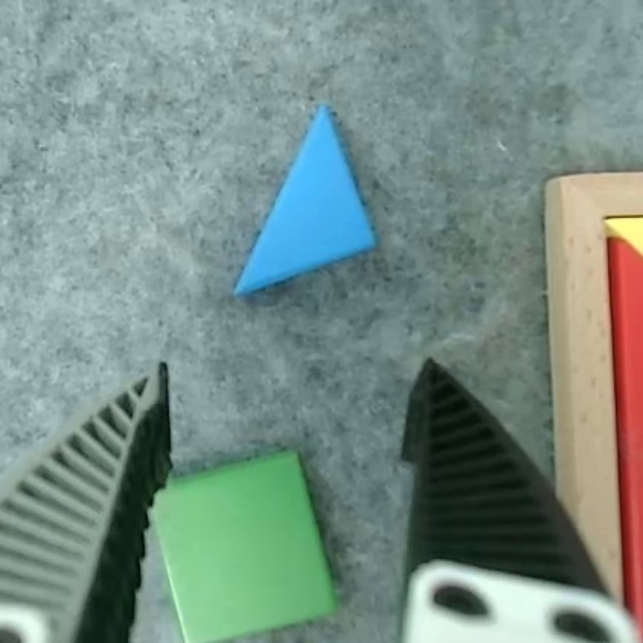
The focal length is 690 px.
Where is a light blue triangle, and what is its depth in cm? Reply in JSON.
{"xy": [308, 217], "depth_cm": 15.3}
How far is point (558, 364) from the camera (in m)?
0.15
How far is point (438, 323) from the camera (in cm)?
16.1
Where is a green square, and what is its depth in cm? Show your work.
Pixel: (241, 543)
Edge pixels: (222, 468), (262, 629)
Size in pixels = √((262 - 222)² + (629 - 468)²) = 166 px
Actual size ≈ 3.7 cm
Distance from the camera = focal length · actual size / size in pixels = 690 · 3.7 / 166 = 15.4 cm
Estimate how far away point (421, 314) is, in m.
0.16
